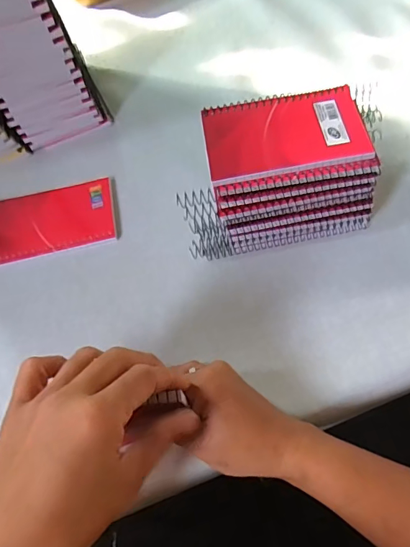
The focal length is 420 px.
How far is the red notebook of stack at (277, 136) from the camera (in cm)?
34.9
